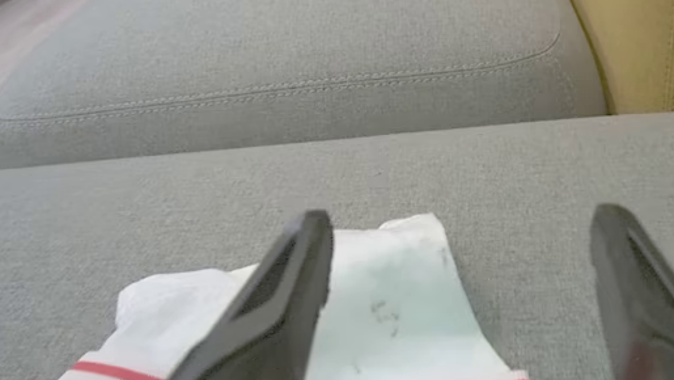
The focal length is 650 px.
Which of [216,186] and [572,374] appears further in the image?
[216,186]

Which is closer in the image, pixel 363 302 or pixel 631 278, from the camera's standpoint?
pixel 631 278

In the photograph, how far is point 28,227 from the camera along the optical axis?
14.44 inches

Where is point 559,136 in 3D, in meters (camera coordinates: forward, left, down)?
(0.342, -0.122, -0.029)

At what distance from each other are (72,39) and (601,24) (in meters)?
0.493

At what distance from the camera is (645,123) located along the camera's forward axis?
33.9 cm

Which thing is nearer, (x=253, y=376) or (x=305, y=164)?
(x=253, y=376)

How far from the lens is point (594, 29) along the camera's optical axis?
0.558m

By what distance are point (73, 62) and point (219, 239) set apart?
1.265 feet

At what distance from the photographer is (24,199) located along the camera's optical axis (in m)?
0.398

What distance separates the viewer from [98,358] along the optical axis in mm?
238

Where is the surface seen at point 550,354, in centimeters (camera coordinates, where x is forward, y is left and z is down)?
(21.2, -7.2, 5.6)

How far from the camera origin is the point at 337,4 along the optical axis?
59.5 centimetres

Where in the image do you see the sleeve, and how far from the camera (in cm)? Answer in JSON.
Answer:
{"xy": [385, 321], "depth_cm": 22.6}

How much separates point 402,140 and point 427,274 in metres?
0.164

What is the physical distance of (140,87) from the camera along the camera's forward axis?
1.909 ft

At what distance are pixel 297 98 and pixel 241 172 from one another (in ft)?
0.590

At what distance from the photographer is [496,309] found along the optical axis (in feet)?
0.769
